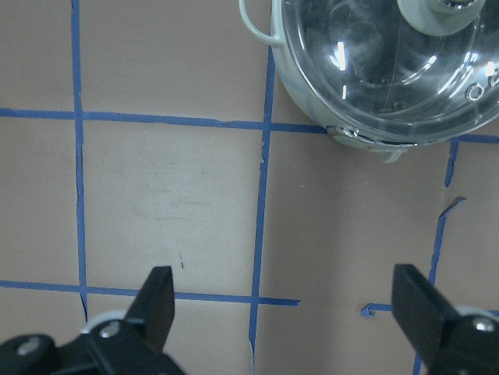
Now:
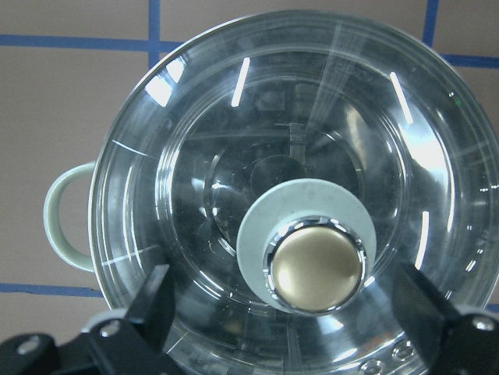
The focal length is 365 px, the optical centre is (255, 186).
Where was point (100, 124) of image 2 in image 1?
out of view
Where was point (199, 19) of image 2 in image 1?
out of view
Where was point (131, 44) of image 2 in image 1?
out of view
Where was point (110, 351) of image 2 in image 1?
on the gripper
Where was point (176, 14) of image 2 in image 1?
out of view
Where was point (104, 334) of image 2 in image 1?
on the gripper
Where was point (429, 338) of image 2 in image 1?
on the gripper
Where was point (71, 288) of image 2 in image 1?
[200, 119]
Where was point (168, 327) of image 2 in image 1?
on the gripper
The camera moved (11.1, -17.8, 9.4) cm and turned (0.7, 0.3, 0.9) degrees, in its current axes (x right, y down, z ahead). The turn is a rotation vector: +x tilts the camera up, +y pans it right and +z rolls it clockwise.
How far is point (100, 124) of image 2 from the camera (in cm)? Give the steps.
Same point in image 1: out of view, so can't triangulate
Estimated depth ≈ 33.5 cm
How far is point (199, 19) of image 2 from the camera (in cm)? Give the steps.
Same point in image 1: out of view, so can't triangulate
Estimated depth ≈ 31.8 cm
